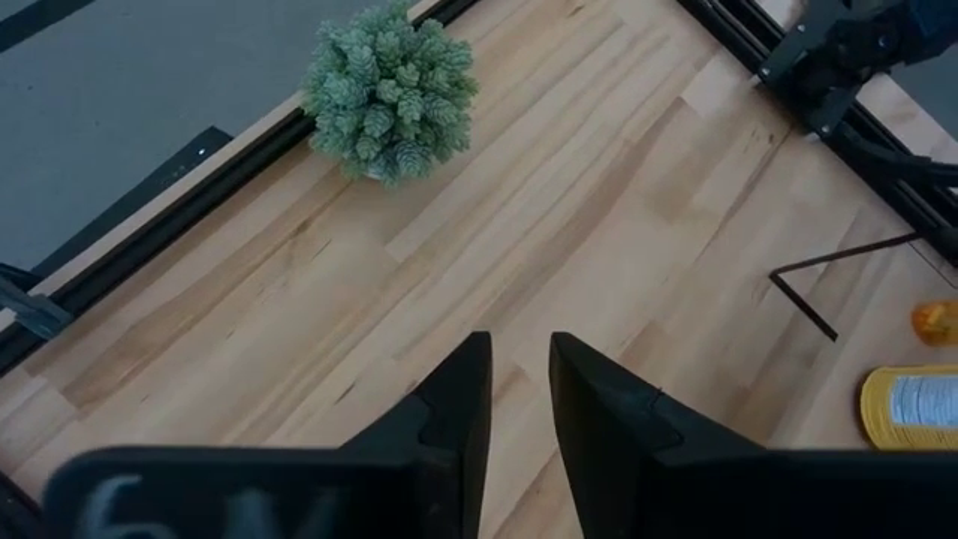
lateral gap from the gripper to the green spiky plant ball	3.1 in to the left
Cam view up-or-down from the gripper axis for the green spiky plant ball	Up
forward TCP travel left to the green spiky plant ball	11.5 in
